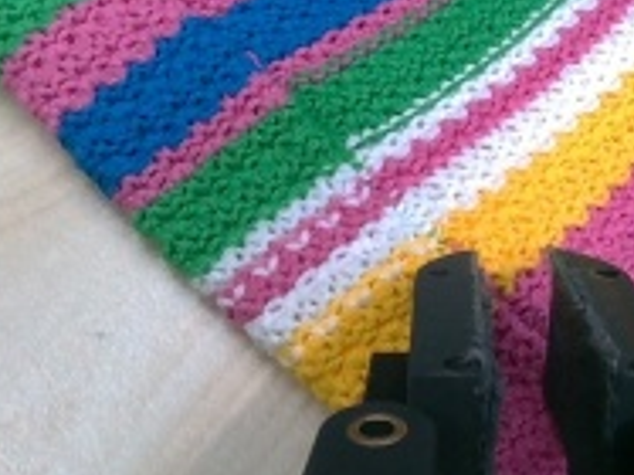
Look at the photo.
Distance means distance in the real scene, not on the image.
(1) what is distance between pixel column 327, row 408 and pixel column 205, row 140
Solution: Somewhere around 4.0 centimeters.
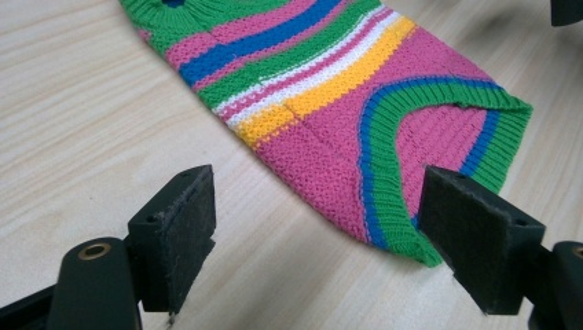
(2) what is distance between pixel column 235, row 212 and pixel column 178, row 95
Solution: Somewhere around 7.5 centimeters.
